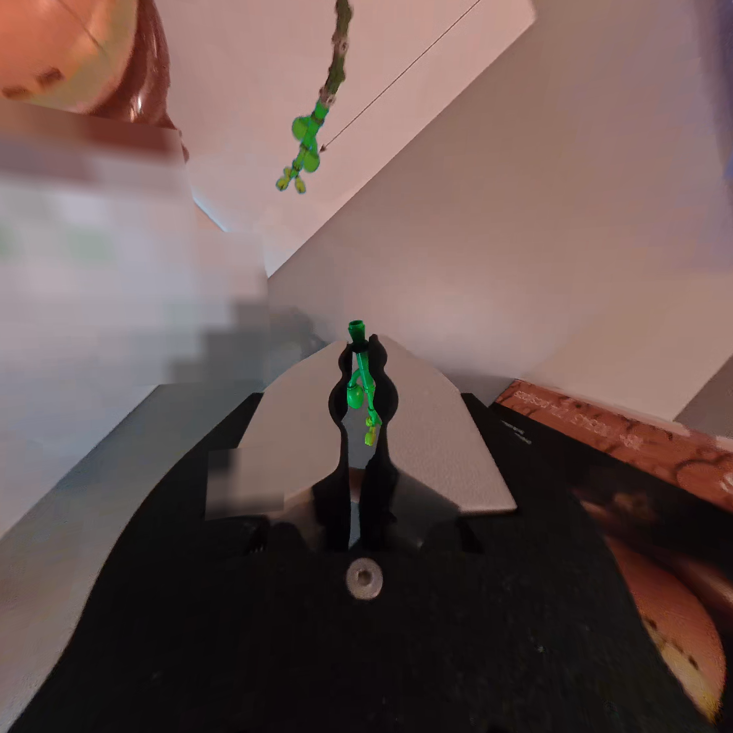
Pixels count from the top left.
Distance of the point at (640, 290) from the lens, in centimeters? Around 25 cm.
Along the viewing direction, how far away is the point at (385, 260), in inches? The point at (385, 260) sits about 7 in away.
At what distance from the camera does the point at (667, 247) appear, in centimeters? Around 25 cm.
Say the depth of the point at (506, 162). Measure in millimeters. The point at (506, 162) sits about 180 mm away.
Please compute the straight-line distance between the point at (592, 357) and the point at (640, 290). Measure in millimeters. Looks like 67 mm.
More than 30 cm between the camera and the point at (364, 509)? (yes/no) No.
